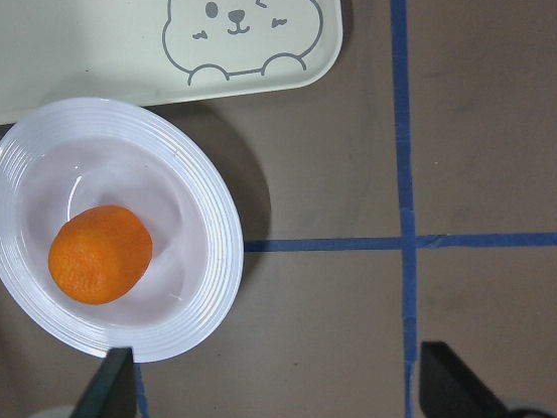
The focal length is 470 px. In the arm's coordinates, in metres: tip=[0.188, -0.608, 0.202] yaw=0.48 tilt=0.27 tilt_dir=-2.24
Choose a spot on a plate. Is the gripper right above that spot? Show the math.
Plate: pixel (84, 153)
Going straight down, the gripper lands at: (321, 205)
Offset right in the picture ≈ -0.181 m
Offset up in the picture ≈ 0.040 m
Picture right, in the arm's axes = (cos(yaw), sin(yaw)) = (cos(0.48), sin(0.48)) = (0.887, 0.462)
Picture up, in the arm's axes = (-sin(yaw), cos(yaw)) = (-0.462, 0.887)
Move = offset right × picture right + offset up × picture up = -0.181 × (0.887, 0.462) + 0.040 × (-0.462, 0.887) = (-0.179, -0.048) m
Target = tip + move = (0.188, -0.608) + (-0.179, -0.048) = (0.009, -0.656) m
Length of the move = √((-0.179)² + (-0.048)²) = 0.185 m
Lined up (within 0.02 m)? 0.185 ≥ 0.02, so no
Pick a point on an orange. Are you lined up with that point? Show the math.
Orange: pixel (100, 256)
Going straight down, the gripper lands at: (321, 205)
Offset right in the picture ≈ -0.148 m
Offset up in the picture ≈ -0.028 m
Picture right, in the arm's axes = (cos(yaw), sin(yaw)) = (cos(0.48), sin(0.48)) = (0.887, 0.462)
Picture up, in the arm's axes = (-sin(yaw), cos(yaw)) = (-0.462, 0.887)
Move = offset right × picture right + offset up × picture up = -0.148 × (0.887, 0.462) + (-0.028) × (-0.462, 0.887) = (-0.118, -0.093) m
Target = tip + move = (0.188, -0.608) + (-0.118, -0.093) = (0.070, -0.701) m
Length of the move = √((-0.118)² + (-0.093)²) = 0.150 m
Lined up (within 0.02 m)? 0.150 ≥ 0.02, so no
